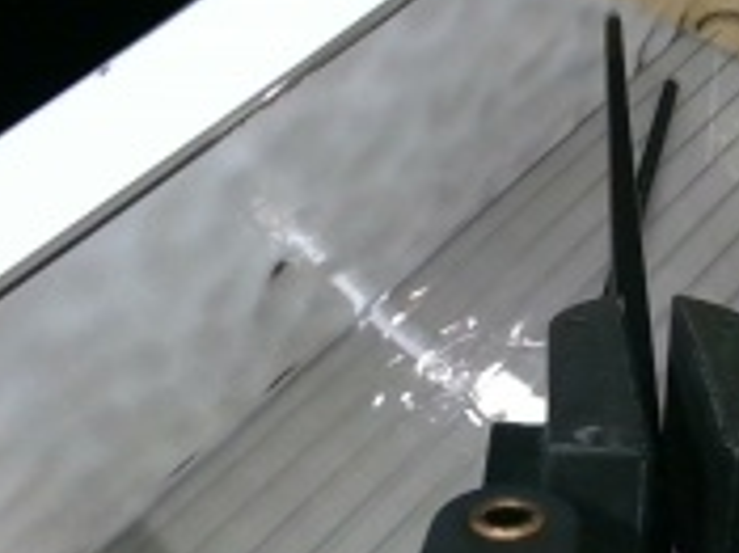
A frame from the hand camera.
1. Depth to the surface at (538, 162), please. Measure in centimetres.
approx. 25 centimetres
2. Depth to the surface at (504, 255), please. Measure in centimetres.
approx. 23 centimetres
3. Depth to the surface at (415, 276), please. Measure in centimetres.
approx. 24 centimetres
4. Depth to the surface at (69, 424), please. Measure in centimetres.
approx. 20 centimetres
